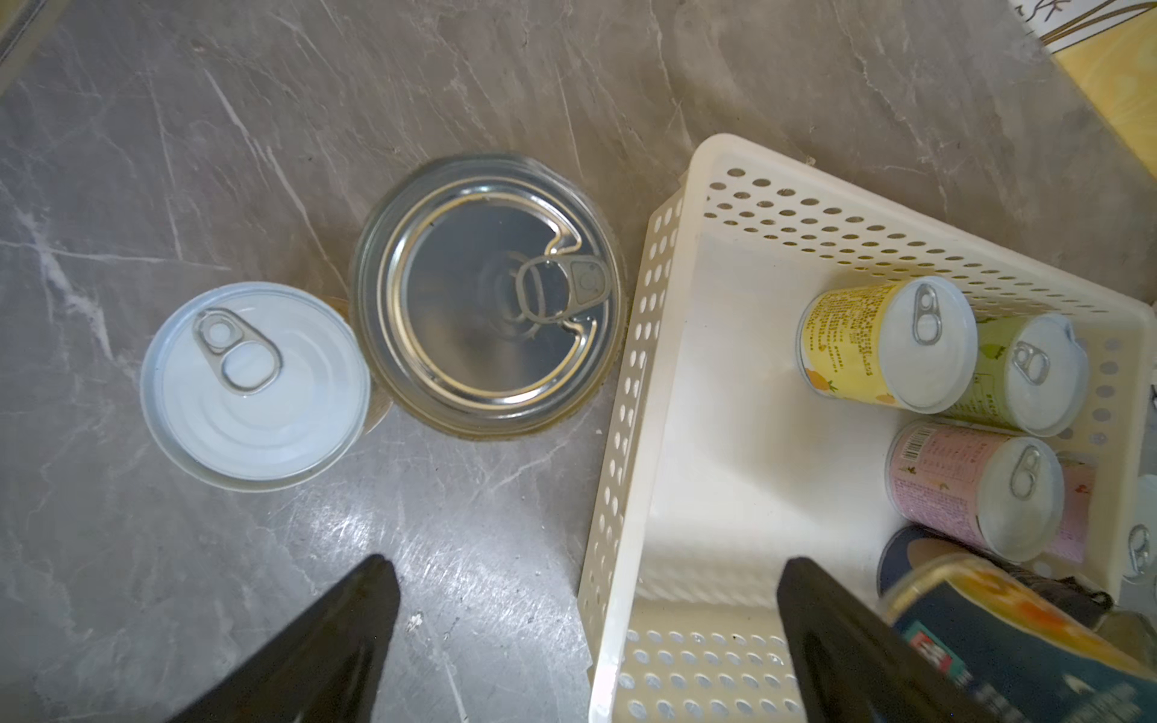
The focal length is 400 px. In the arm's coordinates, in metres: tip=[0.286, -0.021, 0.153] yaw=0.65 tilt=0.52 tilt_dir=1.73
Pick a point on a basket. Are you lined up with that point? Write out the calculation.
Basket: pixel (719, 388)
Spot straight below the gripper: (517, 436)
Offset right in the image ≈ 0.135 m
Offset up in the image ≈ 0.023 m
Image right, in the arm's axes = (cos(yaw), sin(yaw)) = (cos(0.65), sin(0.65)) = (0.796, 0.605)
Image up, in the arm's axes = (-sin(yaw), cos(yaw)) = (-0.605, 0.796)
Move = offset right × image right + offset up × image up = 0.135 × (0.796, 0.605) + 0.023 × (-0.605, 0.796) = (0.094, 0.100) m
Target = tip + move = (0.286, -0.021) + (0.094, 0.100) = (0.380, 0.079) m
Distance to move = √(0.094² + 0.100²) = 0.137 m
Lined up (within 0.02 m)? 0.137 ≥ 0.02, so no
